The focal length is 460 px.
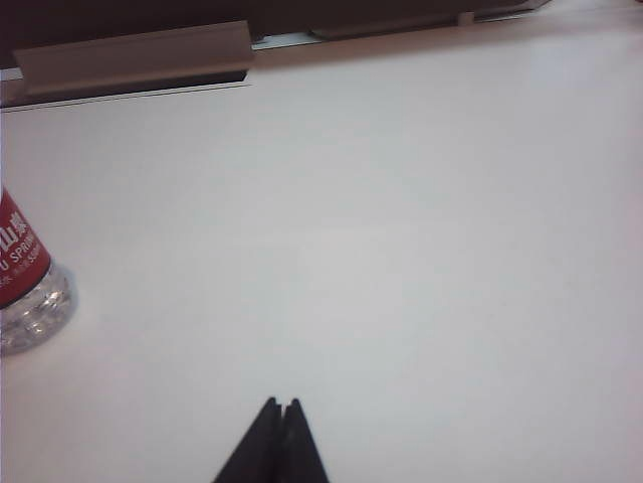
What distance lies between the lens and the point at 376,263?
30.3 centimetres

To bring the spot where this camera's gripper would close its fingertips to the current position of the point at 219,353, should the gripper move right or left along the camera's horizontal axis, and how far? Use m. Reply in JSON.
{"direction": "left", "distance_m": 0.052}

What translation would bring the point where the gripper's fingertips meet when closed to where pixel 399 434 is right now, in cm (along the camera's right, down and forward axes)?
(4.2, 5.2, 11.5)

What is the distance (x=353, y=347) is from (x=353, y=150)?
9.07 inches

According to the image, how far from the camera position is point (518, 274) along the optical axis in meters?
0.279

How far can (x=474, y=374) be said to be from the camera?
229 mm

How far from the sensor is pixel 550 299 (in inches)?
10.28

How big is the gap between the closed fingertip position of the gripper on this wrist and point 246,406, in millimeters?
148

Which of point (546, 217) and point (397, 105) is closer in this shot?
point (546, 217)

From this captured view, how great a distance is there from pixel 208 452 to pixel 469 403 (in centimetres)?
12.5

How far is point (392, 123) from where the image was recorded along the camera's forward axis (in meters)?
0.466

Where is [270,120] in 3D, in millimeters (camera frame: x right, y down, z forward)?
(-63, -133, 509)

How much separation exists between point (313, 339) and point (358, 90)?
37.3 cm

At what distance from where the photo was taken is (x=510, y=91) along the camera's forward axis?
1.604ft

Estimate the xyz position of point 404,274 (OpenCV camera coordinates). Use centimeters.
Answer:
(4.9, 2.2, 29.1)

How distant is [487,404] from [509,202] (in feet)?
0.552

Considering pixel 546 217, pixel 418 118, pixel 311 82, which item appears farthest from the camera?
pixel 311 82

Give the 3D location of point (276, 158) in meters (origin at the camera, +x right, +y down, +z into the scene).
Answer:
(-0.048, -0.078, 0.438)

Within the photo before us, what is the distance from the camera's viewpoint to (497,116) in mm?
446

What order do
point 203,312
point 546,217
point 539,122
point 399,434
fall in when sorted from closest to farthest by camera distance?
point 399,434 → point 203,312 → point 546,217 → point 539,122

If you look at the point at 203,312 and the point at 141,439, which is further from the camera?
the point at 203,312

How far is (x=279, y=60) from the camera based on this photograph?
0.673m

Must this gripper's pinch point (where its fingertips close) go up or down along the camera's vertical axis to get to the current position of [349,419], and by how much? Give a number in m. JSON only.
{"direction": "down", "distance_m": 0.048}

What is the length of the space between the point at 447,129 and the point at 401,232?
0.164 m

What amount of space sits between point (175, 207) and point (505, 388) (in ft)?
0.955

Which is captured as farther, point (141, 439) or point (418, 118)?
point (418, 118)

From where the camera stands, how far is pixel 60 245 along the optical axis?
367mm
